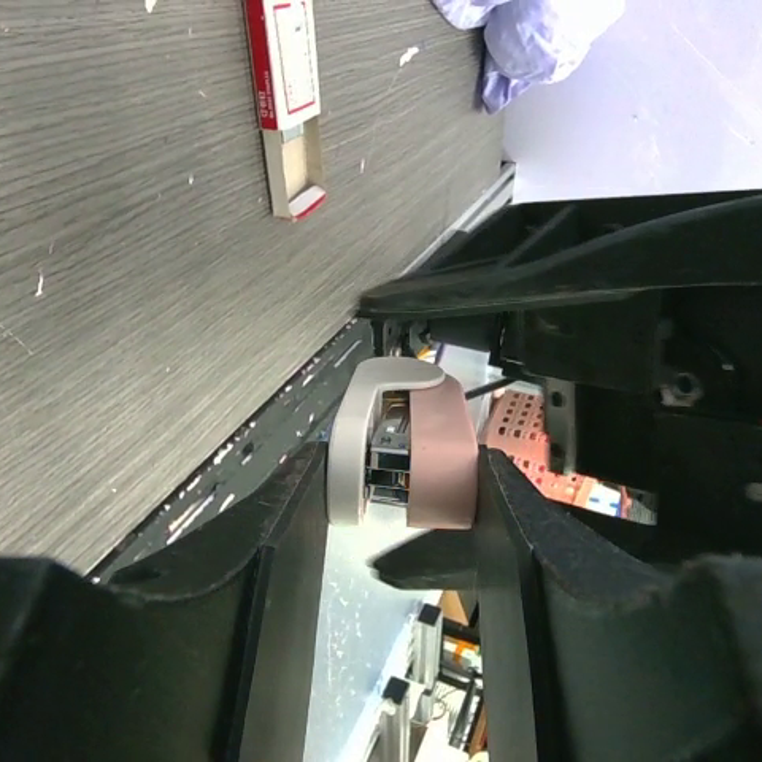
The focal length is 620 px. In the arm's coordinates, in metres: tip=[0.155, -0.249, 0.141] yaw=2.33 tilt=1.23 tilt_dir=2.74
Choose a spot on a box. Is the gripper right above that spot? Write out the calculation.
Box: pixel (280, 24)
Spot straight below the gripper: (5, 361)
Gap right in the picture ≈ 0.144 m
Gap up in the picture ≈ 0.095 m
Picture right, in the arm's axes = (cos(yaw), sin(yaw)) = (cos(2.33), sin(2.33)) = (-0.688, 0.725)
Picture up, in the arm's axes = (-sin(yaw), cos(yaw)) = (-0.725, -0.688)
Move = gap right · picture right + gap up · picture up = 0.144 · (-0.688, 0.725) + 0.095 · (-0.725, -0.688) = (-0.168, 0.039) m
Target = tip + move = (0.155, -0.249) + (-0.168, 0.039) = (-0.013, -0.210) m
Distance to move = √((-0.168)² + 0.039²) = 0.172 m
Lined up (within 0.02 m)? 0.172 ≥ 0.02, so no
